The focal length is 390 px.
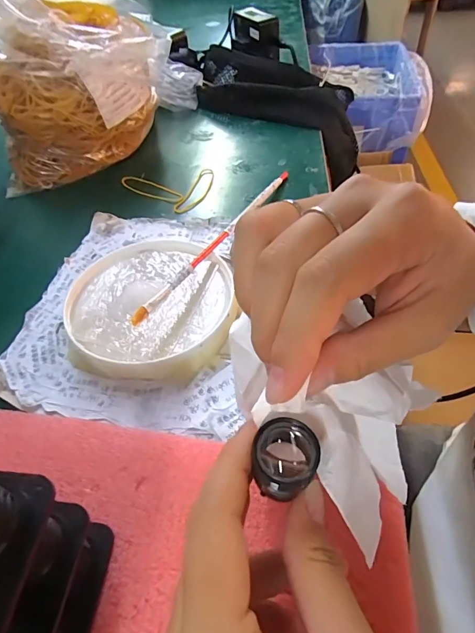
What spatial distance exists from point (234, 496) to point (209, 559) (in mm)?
20

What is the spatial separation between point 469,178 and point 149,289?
2074 mm

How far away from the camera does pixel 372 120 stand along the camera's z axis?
1.196m

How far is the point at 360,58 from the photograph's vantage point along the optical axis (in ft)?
4.890

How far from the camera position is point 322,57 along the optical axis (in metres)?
1.478

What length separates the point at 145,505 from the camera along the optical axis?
0.197 metres

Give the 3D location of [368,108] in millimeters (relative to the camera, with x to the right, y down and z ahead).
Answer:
(392, -623, 1174)

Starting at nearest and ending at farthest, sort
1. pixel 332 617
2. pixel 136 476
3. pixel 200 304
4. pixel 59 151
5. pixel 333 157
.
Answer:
pixel 332 617 < pixel 136 476 < pixel 200 304 < pixel 59 151 < pixel 333 157

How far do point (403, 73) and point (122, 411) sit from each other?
1.563m

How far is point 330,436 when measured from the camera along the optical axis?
0.147m

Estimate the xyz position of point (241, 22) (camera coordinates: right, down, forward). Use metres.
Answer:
(0.006, -0.421, 0.562)

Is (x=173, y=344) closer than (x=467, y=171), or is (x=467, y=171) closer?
(x=173, y=344)

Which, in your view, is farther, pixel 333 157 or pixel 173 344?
pixel 333 157

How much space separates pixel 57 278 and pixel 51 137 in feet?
0.522

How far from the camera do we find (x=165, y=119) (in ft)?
1.657

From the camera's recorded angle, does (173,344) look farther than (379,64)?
No

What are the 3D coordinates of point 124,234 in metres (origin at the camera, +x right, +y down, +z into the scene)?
(-0.101, -0.073, 0.352)

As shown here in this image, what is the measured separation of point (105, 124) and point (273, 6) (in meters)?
0.683

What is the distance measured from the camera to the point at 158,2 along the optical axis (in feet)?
3.174

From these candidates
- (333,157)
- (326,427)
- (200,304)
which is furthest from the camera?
(333,157)

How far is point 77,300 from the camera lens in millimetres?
287

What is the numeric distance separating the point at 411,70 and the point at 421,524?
1481mm

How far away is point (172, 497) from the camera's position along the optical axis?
19.9 centimetres
